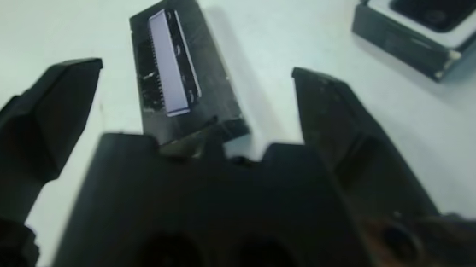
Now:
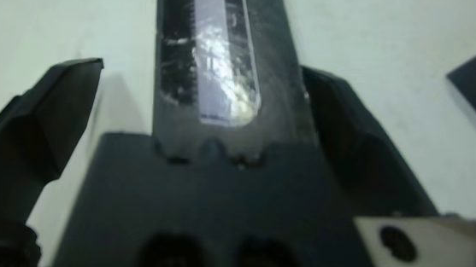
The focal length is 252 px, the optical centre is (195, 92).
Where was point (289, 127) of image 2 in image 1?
[208, 105]
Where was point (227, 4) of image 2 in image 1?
[173, 42]
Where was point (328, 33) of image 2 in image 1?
[261, 34]
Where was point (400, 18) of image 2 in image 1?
[316, 1]
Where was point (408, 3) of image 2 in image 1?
out of view
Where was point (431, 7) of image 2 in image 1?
out of view
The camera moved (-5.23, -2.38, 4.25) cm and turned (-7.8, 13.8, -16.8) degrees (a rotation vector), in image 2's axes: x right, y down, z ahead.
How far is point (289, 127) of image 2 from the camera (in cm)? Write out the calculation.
Match in image 1: (208, 105)
Lens distortion: small
Without the rotation = (208, 105) rotated by (7.8, -13.8, 16.8) degrees = (148, 65)
Parallax in x = 148 - 289 = -141 px
Pixels from centre = 148 - 195 = -47 px
Depth = (focal length · move right - pixels from centre · move ahead) / parallax = (252 · (-5.23) - (-47) · 4.25) / (-141) = (-1317.96 - (-199.75)) / (-141) = -1118.21 / (-141) = 7.9 cm
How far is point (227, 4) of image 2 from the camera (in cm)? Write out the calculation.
Match in image 1: (173, 42)
Lens distortion: small
Without the rotation = (173, 42) rotated by (7.8, -13.8, 16.8) degrees = (130, -12)
Parallax in x = 130 - 227 = -97 px
Pixels from centre = 130 - 195 = -65 px
Depth = (focal length · move right - pixels from centre · move ahead) / parallax = (252 · (-5.23) - (-65) · 4.25) / (-97) = (-1317.96 - (-276.25)) / (-97) = -1041.71 / (-97) = 10.7 cm
